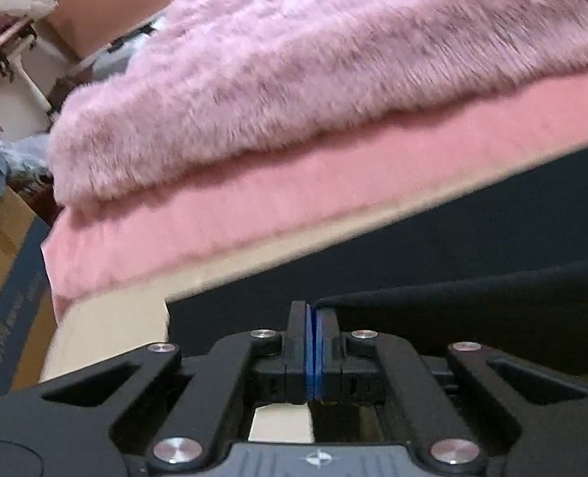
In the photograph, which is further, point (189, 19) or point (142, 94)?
point (189, 19)

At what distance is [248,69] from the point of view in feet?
1.42

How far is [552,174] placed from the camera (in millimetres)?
320

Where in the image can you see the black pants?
(568, 285)

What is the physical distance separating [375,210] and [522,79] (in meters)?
0.19

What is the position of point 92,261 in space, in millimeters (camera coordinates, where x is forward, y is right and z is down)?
(544, -248, 31)

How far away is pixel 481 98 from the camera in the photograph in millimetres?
401

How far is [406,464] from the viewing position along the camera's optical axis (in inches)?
2.34

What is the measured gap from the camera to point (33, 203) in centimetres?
133.7

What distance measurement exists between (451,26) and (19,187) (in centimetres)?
136.0

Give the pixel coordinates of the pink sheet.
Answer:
(379,184)

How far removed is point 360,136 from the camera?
43.8 centimetres

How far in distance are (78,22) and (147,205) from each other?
5.098 ft

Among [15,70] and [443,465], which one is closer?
[443,465]

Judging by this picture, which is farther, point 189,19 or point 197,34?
point 189,19

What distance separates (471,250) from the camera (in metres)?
0.32

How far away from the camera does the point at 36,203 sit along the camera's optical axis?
52.99 inches

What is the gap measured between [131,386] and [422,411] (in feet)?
0.17

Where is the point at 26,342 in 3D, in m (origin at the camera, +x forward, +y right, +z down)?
(1.097, -0.713, 0.289)
